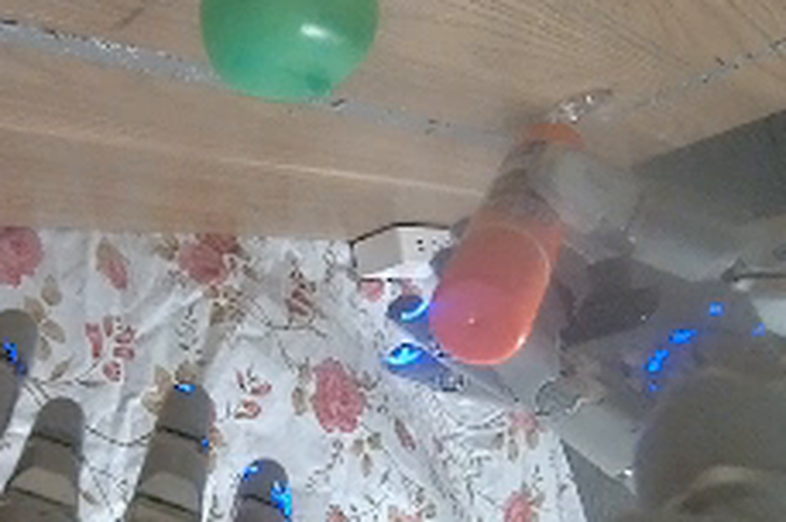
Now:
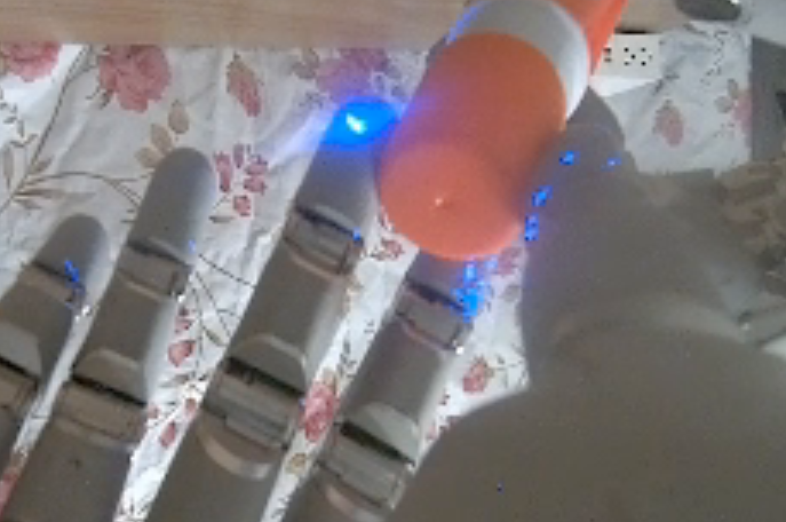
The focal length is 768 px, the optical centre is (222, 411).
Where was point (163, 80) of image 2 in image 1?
[35, 258]
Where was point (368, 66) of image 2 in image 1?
[222, 249]
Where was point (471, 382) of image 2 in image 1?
out of view
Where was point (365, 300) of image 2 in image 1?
[230, 457]
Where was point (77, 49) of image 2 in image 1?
out of view
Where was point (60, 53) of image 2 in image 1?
out of view
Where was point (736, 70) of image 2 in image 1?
hidden
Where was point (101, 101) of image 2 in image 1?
out of view
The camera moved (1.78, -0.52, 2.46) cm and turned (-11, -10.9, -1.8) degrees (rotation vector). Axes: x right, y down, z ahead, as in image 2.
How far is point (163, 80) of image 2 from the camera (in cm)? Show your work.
Same point in image 1: (35, 258)
Lens distortion: small, but non-square pixels can throw off triangulation
Depth by eye ≈ 60.8 cm
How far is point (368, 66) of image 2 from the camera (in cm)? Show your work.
Same point in image 1: (222, 249)
Lens distortion: small, but non-square pixels can throw off triangulation
Depth by eye ≈ 70.2 cm
